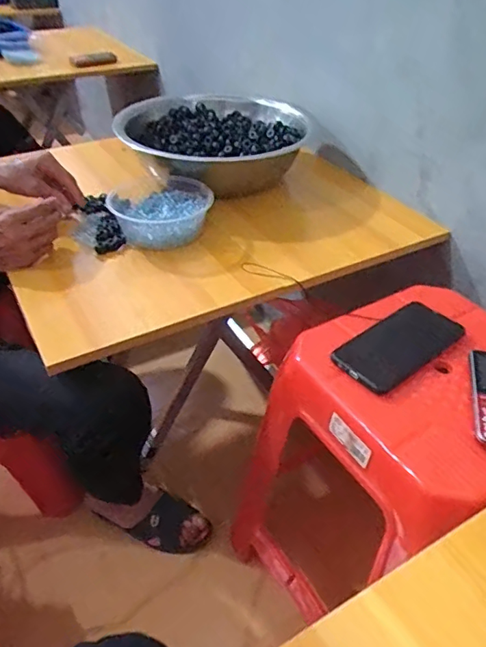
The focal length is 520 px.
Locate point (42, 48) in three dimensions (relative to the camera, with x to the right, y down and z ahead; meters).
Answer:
(-0.562, -0.771, 1.455)

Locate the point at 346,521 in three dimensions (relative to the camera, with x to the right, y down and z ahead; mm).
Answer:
(209, 399, 1048)

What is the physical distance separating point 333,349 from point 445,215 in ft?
1.10

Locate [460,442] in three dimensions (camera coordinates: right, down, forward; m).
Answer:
(0.213, 0.117, 0.510)

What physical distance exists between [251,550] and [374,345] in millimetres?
500

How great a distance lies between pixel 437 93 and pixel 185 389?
2.082ft

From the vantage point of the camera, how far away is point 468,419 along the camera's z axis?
0.52 meters

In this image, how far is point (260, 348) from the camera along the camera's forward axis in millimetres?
1081

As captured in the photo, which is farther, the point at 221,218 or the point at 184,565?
the point at 184,565

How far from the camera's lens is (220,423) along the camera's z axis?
1.18m

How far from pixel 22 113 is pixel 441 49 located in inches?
61.52

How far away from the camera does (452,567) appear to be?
0.38 m

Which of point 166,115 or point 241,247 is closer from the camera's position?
point 241,247

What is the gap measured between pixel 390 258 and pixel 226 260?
0.24 metres

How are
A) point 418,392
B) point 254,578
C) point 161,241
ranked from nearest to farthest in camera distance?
1. point 418,392
2. point 161,241
3. point 254,578

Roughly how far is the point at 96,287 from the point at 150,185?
0.21 m

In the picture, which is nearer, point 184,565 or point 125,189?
point 125,189

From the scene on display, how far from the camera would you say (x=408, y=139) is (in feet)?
2.65

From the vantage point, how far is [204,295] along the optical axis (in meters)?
0.75

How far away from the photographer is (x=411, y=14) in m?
0.75

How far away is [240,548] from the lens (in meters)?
0.92

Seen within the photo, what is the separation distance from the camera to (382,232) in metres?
0.80

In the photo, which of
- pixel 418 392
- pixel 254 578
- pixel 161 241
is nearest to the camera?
pixel 418 392
